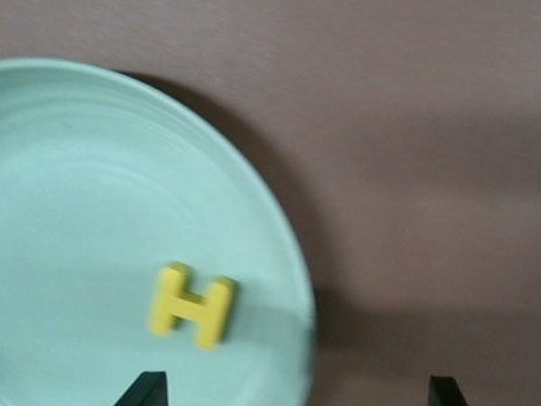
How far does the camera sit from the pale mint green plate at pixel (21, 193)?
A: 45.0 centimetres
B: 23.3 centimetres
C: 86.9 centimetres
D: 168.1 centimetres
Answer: B
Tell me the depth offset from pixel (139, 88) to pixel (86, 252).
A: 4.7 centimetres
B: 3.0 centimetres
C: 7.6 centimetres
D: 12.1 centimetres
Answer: A
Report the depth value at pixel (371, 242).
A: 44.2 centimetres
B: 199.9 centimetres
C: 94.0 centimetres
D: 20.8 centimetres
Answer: D
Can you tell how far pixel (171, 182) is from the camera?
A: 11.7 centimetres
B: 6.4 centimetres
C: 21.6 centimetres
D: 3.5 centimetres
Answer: C
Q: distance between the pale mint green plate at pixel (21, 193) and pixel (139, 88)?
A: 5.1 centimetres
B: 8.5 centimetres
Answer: B
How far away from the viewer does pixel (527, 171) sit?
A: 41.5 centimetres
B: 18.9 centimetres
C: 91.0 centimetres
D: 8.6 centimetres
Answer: B
